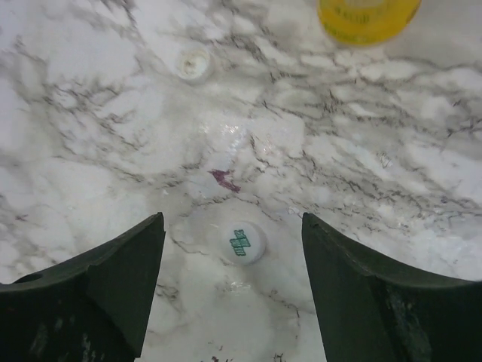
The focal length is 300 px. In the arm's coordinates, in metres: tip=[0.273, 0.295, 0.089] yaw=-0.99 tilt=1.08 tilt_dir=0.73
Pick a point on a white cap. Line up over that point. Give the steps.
White cap: pixel (243, 243)
Going straight down, the gripper lands at: (258, 226)
Error right in the picture ≈ -0.009 m
Error up in the picture ≈ -0.011 m
Picture right, in the arm's axes = (cos(yaw), sin(yaw)) = (cos(-0.99), sin(-0.99)) = (0.549, -0.836)
Picture up, in the arm's axes = (-sin(yaw), cos(yaw)) = (0.836, 0.549)
Move = error right * picture right + error up * picture up = -0.009 * (0.549, -0.836) + (-0.011) * (0.836, 0.549) = (-0.014, 0.001) m
Target = tip + move = (0.273, 0.295) + (-0.014, 0.001) = (0.259, 0.296) m
Length of the move = sqrt((-0.014)^2 + 0.001^2) = 0.014 m
Lined up before moving (within 0.02 m)? 0.014 < 0.02, so yes
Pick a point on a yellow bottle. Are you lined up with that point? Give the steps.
Yellow bottle: pixel (354, 22)
Going straight down, the gripper lands at: (258, 226)
Error right in the picture ≈ 0.070 m
Error up in the picture ≈ 0.120 m
Picture right, in the arm's axes = (cos(yaw), sin(yaw)) = (cos(-0.99), sin(-0.99)) = (0.549, -0.836)
Picture up, in the arm's axes = (-sin(yaw), cos(yaw)) = (0.836, 0.549)
Move = error right * picture right + error up * picture up = 0.070 * (0.549, -0.836) + 0.120 * (0.836, 0.549) = (0.139, 0.007) m
Target = tip + move = (0.273, 0.295) + (0.139, 0.007) = (0.412, 0.302) m
Length of the move = sqrt(0.139^2 + 0.007^2) = 0.139 m
Lined up (within 0.02 m)? 0.139 >= 0.02, so no
